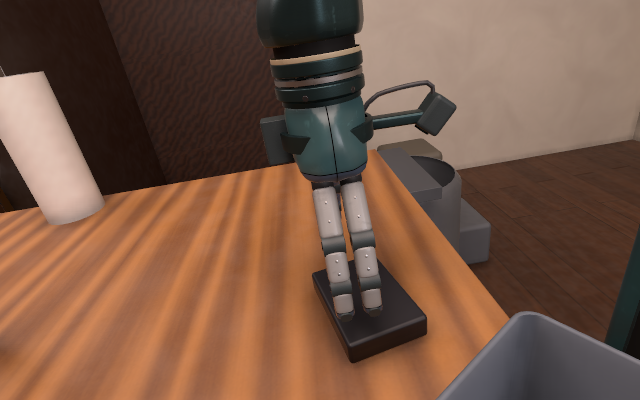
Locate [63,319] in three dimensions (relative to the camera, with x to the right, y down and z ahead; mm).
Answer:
(-253, 118, 344)

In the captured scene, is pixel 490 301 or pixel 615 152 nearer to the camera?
pixel 490 301

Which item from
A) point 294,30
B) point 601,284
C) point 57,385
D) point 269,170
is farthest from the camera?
point 601,284

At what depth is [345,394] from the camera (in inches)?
9.12

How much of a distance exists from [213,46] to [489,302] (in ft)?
5.985

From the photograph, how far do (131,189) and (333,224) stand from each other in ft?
5.406

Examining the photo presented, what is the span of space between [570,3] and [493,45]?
0.526m

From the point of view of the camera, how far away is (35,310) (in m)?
0.363

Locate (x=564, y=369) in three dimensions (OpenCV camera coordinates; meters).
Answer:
(0.114, 0.079, 0.162)

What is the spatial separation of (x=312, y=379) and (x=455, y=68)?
2.509 meters

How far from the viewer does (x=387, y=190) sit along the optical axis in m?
0.493

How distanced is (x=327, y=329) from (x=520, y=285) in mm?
1538

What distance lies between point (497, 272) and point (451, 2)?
5.459 ft

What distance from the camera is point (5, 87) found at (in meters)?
0.466

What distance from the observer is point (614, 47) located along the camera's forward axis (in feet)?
7.843

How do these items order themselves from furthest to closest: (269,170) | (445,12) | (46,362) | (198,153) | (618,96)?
(618,96) → (445,12) → (198,153) → (269,170) → (46,362)

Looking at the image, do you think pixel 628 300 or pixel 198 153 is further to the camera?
pixel 198 153

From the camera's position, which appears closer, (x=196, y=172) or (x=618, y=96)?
(x=196, y=172)

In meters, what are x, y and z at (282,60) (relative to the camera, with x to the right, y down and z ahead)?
(-0.022, -0.082, 0.206)

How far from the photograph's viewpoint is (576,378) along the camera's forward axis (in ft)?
0.523

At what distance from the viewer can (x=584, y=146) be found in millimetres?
2697

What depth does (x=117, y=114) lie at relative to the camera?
1608 mm

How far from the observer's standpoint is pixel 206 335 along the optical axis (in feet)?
0.974
